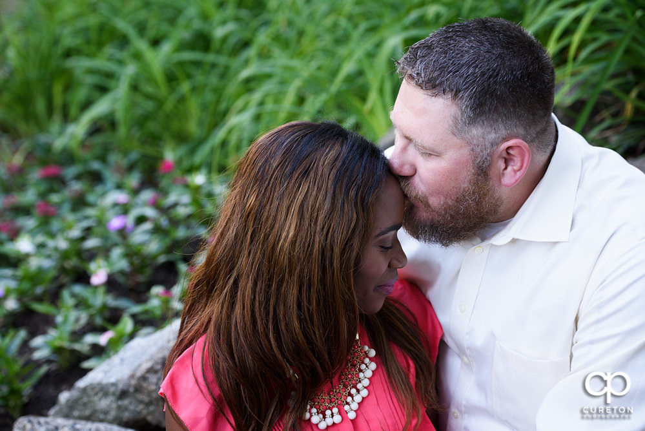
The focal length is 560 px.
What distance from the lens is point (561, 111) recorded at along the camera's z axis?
2.68 metres

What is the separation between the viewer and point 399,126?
1631 mm

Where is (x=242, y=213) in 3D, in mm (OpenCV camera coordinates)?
(-212, -5, 1467)

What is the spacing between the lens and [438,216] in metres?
1.64

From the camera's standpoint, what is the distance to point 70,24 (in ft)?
15.9

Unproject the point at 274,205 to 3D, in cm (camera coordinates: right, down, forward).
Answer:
(-12, -2, 141)

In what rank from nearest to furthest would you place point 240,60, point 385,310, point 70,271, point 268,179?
1. point 268,179
2. point 385,310
3. point 70,271
4. point 240,60

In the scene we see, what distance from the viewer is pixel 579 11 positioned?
2488 mm

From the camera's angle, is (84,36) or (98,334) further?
(84,36)

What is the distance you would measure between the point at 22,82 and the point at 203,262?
12.5 ft

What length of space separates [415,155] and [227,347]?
0.75m

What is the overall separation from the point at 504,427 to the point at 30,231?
276cm

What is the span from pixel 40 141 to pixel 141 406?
2.86 metres

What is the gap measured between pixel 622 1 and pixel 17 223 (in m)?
3.47

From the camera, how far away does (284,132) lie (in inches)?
58.5

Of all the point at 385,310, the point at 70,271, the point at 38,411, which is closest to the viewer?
the point at 385,310

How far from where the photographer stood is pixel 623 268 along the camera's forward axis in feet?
4.59

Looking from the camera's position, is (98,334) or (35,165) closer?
(98,334)

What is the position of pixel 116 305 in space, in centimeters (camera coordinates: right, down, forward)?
(-99, 44, 268)

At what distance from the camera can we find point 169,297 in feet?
7.96

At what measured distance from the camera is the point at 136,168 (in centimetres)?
395

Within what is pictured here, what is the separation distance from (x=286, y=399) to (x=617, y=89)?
221 centimetres

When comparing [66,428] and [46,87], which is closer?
[66,428]
